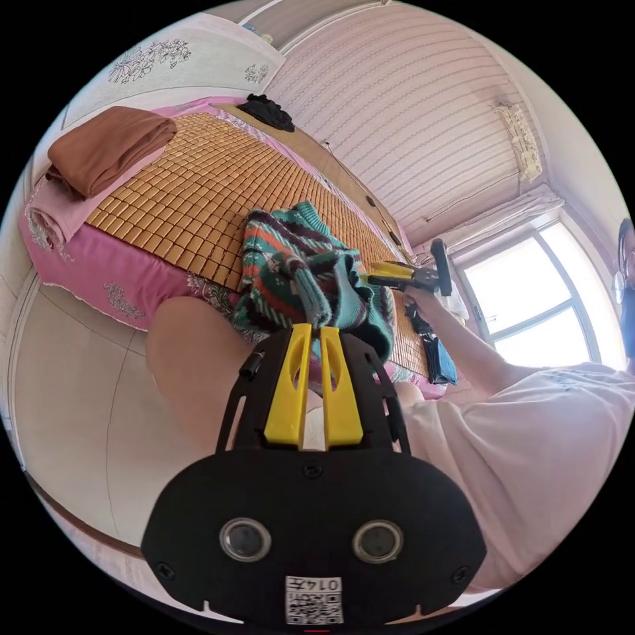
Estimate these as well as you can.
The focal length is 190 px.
Input: For this image, determine the depth of the surface at <363, 409>. I need it in millimetres.
Output: about 70 mm
Input: What is the true 3D distance from the surface at <475, 219> to the surface at <363, 409>? I need it in millimetres.
Output: about 3175 mm
Input: From this vantage point, how far off is the surface at <237, 265>? I need it in millimetres.
Output: about 363 mm
Input: Looking at this photo, what's the depth of the surface at <241, 308>? I need it in millimetres.
Output: about 312 mm
